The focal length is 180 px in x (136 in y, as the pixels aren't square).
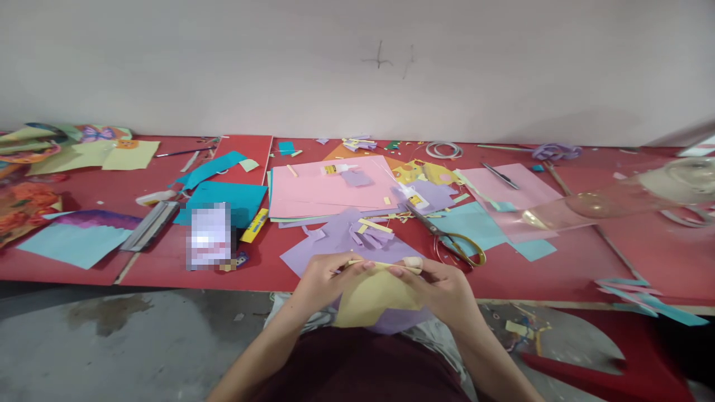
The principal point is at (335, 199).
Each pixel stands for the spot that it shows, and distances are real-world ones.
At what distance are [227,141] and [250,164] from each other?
14.5 cm

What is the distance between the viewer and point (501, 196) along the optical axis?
440 millimetres

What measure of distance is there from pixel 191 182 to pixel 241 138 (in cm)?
22.6

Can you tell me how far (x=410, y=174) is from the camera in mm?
480

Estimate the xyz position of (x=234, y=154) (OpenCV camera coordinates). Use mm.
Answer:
(-292, -172, 505)

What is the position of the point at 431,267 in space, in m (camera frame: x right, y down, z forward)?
(0.118, 0.112, 0.217)

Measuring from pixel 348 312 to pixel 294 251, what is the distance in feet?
0.552

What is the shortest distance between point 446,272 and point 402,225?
0.620 feet

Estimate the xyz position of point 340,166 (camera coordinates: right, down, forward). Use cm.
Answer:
(1.1, -11.5, 46.0)

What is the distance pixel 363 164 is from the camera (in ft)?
1.600

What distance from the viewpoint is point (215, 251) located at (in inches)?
13.24

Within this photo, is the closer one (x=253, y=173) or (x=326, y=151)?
(x=253, y=173)

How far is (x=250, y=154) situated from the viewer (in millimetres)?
510

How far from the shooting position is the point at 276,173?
47.9 cm

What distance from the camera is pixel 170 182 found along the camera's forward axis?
0.472 m

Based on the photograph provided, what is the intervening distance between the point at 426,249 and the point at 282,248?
297mm

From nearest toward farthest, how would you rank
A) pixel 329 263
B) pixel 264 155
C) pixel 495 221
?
pixel 329 263, pixel 495 221, pixel 264 155

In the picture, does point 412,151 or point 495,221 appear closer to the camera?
point 495,221

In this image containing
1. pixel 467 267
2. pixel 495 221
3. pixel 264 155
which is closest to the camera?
pixel 467 267

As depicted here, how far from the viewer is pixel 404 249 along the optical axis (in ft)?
1.184

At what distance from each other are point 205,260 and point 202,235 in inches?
2.56

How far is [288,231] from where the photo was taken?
1.260ft

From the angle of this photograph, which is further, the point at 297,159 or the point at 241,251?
the point at 297,159
